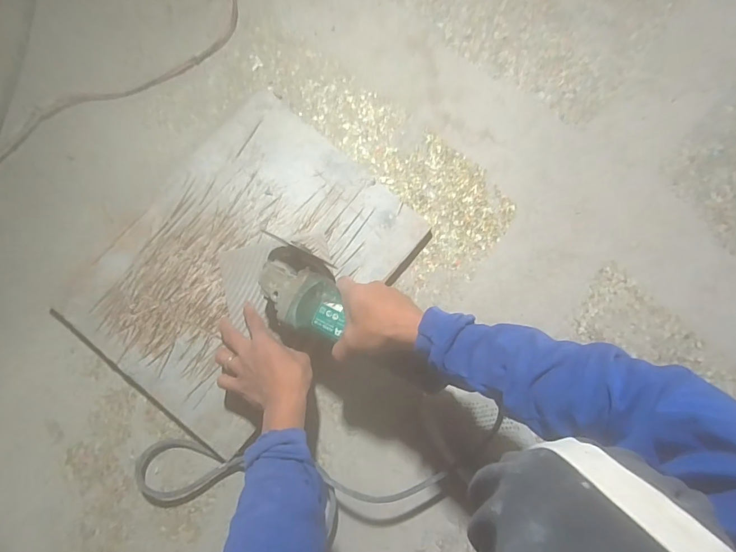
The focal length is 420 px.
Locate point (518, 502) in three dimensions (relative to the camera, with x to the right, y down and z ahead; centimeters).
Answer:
(7.2, 10.8, 19.9)

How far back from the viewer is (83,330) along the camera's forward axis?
1.835 feet

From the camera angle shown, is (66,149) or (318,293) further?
(66,149)

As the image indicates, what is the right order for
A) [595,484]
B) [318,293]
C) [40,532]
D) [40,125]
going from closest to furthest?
[595,484] < [318,293] < [40,532] < [40,125]

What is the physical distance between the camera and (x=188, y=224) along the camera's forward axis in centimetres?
59.1

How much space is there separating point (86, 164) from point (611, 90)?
81.8cm

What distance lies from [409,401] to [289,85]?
0.509 metres

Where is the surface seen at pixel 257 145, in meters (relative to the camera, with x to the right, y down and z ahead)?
(-0.161, -0.191, 0.615)

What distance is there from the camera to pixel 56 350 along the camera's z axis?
57.8 centimetres

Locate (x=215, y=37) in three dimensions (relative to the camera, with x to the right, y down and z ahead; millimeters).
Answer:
(-240, -378, 663)

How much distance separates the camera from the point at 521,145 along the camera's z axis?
64.8cm

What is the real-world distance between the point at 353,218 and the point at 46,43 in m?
0.543

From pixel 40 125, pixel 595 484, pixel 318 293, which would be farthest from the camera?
pixel 40 125

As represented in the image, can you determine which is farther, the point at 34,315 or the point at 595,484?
the point at 34,315

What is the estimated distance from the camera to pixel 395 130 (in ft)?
2.134

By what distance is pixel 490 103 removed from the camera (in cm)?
65.8

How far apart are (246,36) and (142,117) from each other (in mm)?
207

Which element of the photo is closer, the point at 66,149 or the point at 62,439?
the point at 62,439

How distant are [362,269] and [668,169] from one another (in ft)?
1.667

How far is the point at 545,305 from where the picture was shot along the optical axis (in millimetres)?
609

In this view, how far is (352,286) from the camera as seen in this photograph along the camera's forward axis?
0.479 metres

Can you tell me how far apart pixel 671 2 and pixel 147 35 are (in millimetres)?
848

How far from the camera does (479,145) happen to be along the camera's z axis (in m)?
0.648
